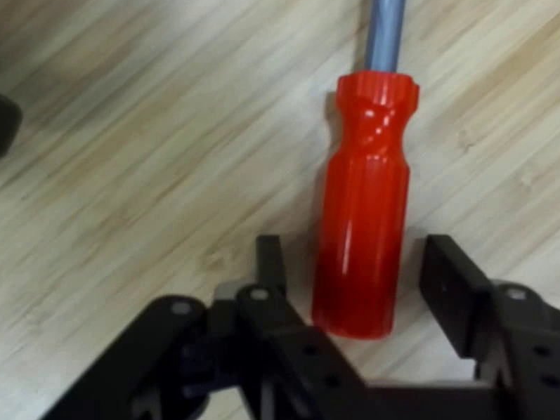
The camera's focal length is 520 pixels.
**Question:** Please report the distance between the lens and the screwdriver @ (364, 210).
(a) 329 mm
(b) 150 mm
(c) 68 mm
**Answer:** b

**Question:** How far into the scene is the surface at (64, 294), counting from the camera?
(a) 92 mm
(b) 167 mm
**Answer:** b

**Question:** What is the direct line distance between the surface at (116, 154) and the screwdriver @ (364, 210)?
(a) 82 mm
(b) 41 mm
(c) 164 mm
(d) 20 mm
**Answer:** a

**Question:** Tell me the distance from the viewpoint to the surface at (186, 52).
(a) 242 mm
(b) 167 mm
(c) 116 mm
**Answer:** b

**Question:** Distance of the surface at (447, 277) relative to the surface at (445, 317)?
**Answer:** 13 mm.

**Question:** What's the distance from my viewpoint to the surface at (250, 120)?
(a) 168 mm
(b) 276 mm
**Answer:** a

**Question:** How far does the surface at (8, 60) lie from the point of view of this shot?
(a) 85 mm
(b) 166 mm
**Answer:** b

